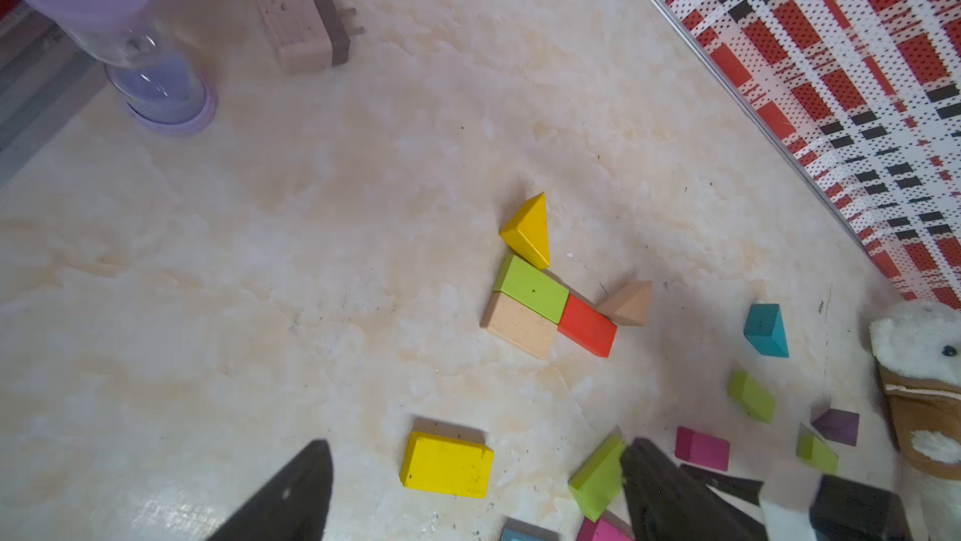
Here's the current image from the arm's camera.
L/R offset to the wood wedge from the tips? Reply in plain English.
The lateral offset of the wood wedge from the gripper fingertips is 131 mm to the right.
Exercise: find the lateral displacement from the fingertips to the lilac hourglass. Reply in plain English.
With respect to the gripper tips, the lateral displacement of the lilac hourglass is 147 mm to the left.
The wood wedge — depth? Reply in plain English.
The estimated depth of the wood wedge from the camera is 313 mm.
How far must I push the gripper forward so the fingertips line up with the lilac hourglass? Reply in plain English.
The approach-axis offset between the TCP and the lilac hourglass is 110 mm.
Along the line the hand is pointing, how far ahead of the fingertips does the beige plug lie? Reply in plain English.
The fingertips would draw level with the beige plug after a forward move of 200 mm.
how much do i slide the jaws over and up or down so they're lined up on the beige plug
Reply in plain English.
The alignment correction needed for the beige plug in the end effector's frame is 107 mm to the left and 105 mm up.
